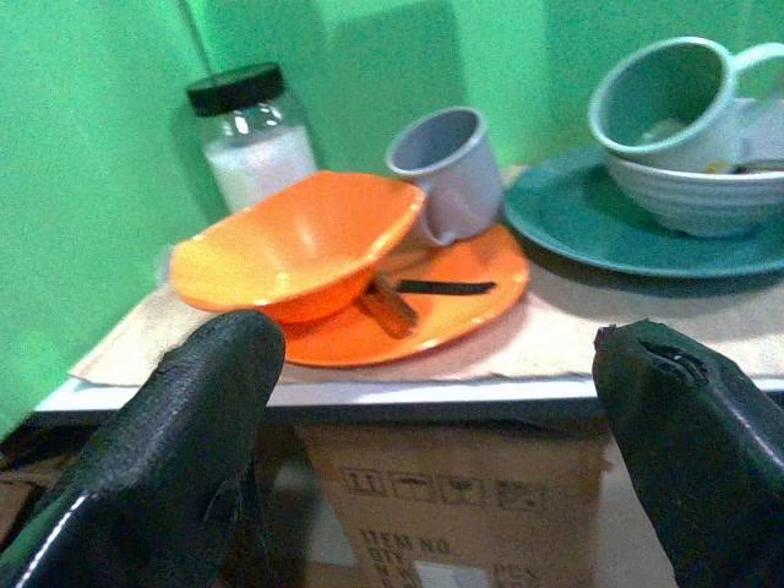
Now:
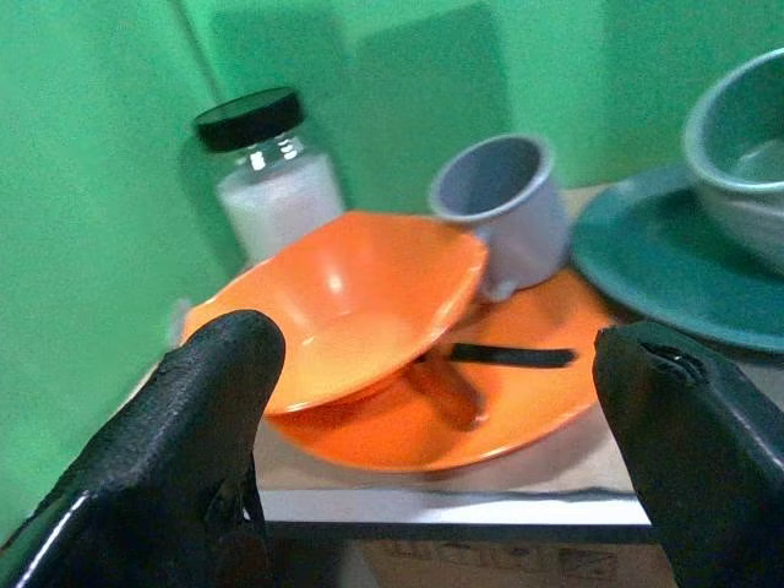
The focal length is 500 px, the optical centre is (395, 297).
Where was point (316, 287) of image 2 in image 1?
[287, 234]
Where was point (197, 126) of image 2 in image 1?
[189, 93]
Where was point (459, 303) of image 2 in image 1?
[399, 234]
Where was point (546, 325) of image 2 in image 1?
[477, 265]
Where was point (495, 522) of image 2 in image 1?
[416, 401]
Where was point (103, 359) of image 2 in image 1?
[100, 288]
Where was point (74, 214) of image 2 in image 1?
[79, 161]
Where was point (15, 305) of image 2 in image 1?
[28, 231]
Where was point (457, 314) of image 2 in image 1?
[397, 246]
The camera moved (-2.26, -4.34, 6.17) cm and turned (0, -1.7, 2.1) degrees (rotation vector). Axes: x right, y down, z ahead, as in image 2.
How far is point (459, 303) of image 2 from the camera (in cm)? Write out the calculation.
Same point in image 1: (399, 234)
Lens distortion: small
With the camera's turn undone = (399, 234) rotated by (0, 1.7, -2.1) degrees = (412, 234)
Parallax in y = 234 − 303 = -69 px
Pixels from centre = 234 − 297 = -63 px
Depth = (focal length × move down − pixels from centre × move ahead) / parallax = (500 × (-4.34) − (-63) × 6.17) / (-69) = (-2170 − (-388.71)) / (-69) = -1781.29 / (-69) = 25.8 cm
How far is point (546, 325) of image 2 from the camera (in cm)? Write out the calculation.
Same point in image 1: (477, 265)
Lens distortion: small
With the camera's turn undone = (477, 265) rotated by (0, 1.7, -2.1) degrees = (491, 262)
Parallax in y = 262 − 325 = -63 px
Pixels from centre = 262 − 297 = -35 px
Depth = (focal length × move down − pixels from centre × move ahead) / parallax = (500 × (-4.34) − (-35) × 6.17) / (-63) = (-2170 − (-215.95)) / (-63) = -1954.05 / (-63) = 31.0 cm
